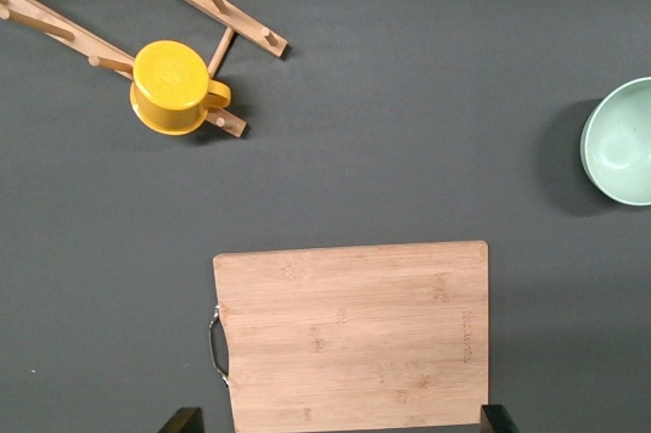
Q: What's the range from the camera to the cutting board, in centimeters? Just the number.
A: 58.7
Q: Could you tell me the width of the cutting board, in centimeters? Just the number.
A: 32.6
